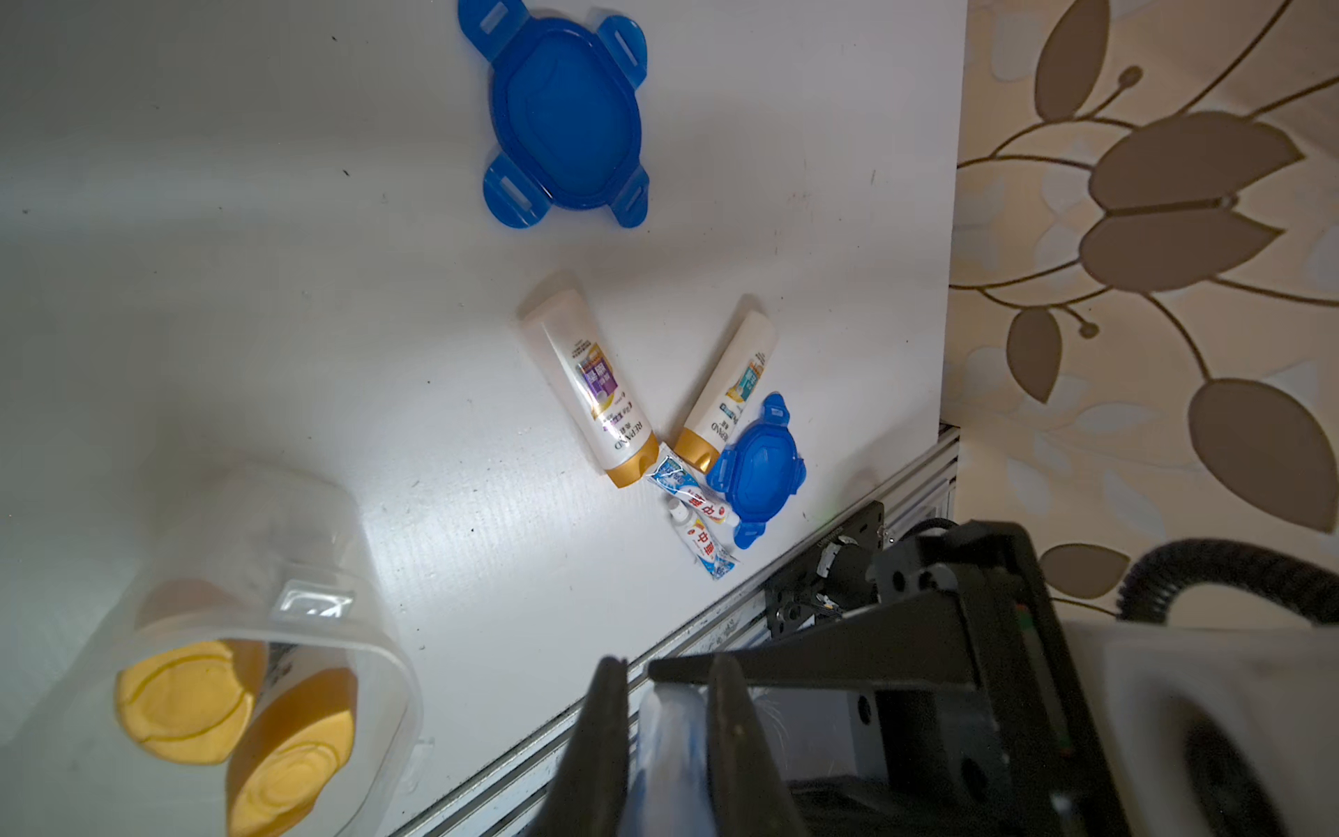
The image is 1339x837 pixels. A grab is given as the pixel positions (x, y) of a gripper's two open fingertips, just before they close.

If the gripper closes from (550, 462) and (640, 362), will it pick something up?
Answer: Yes

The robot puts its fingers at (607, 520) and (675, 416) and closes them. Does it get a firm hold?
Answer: No

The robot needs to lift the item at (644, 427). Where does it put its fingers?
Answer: [[555, 423], [626, 370]]

